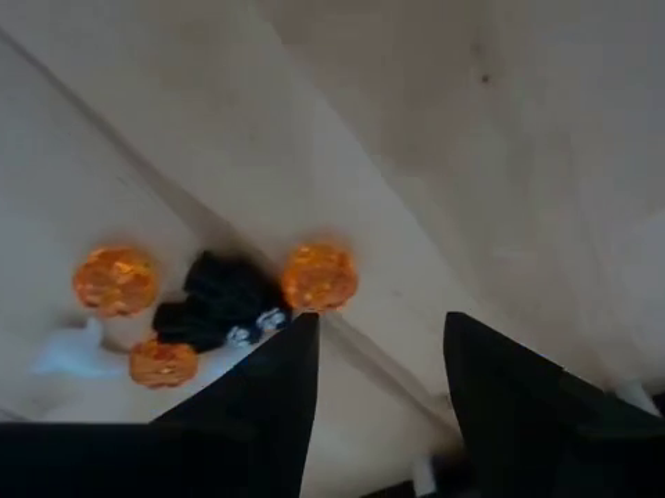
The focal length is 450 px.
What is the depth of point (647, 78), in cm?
10.5
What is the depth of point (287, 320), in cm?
13.8
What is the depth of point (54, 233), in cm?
12.5
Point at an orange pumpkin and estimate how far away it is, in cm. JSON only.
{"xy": [317, 277], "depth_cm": 13.3}
